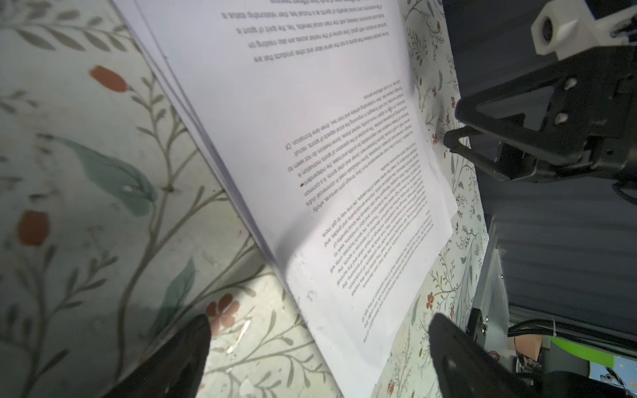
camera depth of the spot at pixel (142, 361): 83 mm
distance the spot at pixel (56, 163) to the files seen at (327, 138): 121 mm
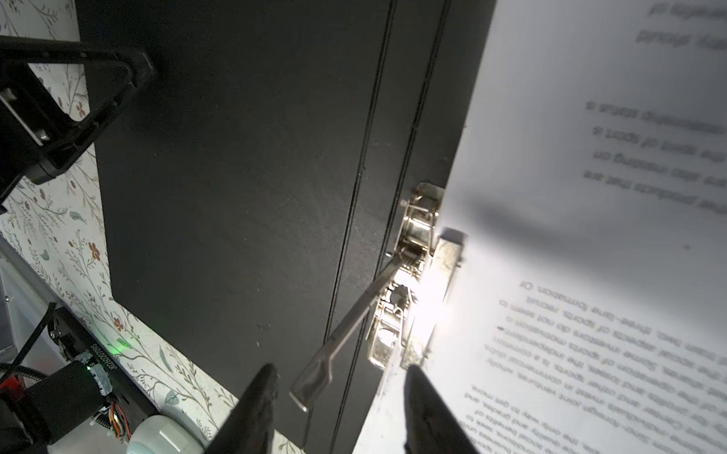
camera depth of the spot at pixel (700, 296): 105 mm
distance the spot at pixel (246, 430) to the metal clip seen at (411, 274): 90 mm
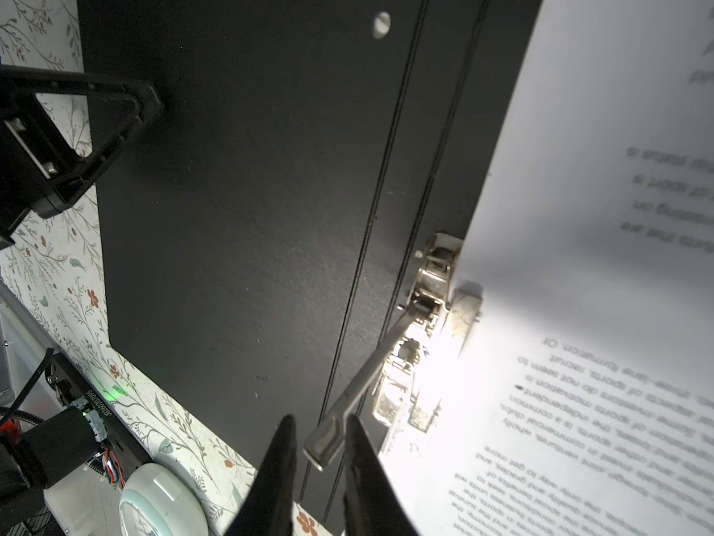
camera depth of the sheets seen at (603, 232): 106 mm
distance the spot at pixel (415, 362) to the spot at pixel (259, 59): 153 mm
